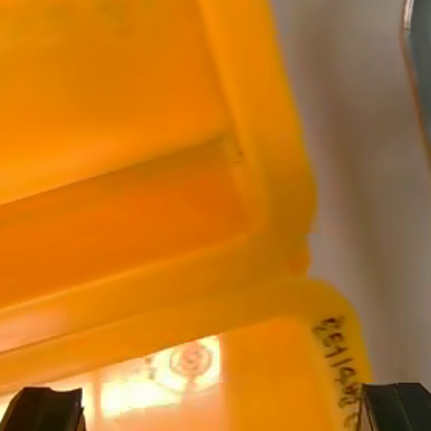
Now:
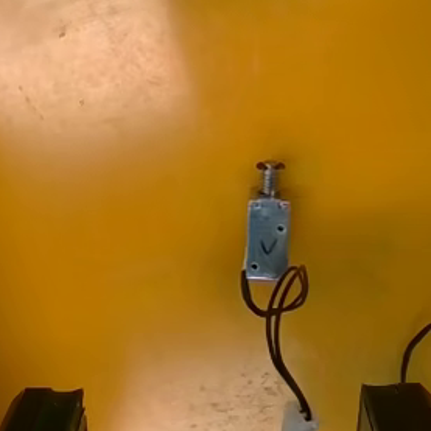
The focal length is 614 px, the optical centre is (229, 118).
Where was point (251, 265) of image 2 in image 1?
out of view
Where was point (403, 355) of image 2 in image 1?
out of view
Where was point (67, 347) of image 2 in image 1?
out of view
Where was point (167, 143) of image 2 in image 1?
out of view
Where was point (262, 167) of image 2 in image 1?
out of view
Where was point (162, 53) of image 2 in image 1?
out of view
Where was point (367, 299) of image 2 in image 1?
out of view
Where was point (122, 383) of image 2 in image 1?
out of view
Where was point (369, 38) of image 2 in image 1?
out of view
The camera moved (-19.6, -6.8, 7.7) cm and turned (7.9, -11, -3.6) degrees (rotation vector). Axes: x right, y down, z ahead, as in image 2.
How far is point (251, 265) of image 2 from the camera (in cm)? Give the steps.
Same point in image 1: out of view, so can't triangulate
Depth by eye ~ 15.3 cm
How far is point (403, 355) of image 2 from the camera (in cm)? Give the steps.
Same point in image 1: out of view, so can't triangulate
Depth by eye ~ 16.3 cm
